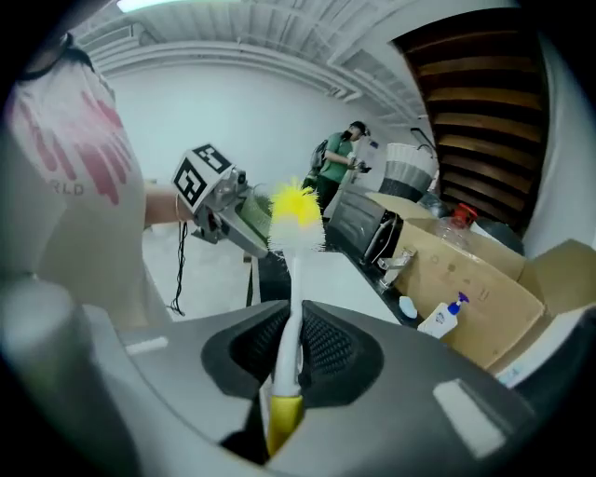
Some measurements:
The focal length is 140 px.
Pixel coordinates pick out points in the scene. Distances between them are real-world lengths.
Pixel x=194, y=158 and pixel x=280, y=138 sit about 232 centimetres from each other.
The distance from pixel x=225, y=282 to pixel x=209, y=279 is 17 centimetres.
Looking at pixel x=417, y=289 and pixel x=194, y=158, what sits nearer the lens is pixel x=194, y=158.
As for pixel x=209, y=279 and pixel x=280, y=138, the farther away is pixel x=280, y=138.
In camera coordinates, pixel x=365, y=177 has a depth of 269 centimetres.
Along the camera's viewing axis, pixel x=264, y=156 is 202 centimetres out.
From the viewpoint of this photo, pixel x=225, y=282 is 121 centimetres away.
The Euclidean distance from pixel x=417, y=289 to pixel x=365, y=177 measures 286 centimetres.
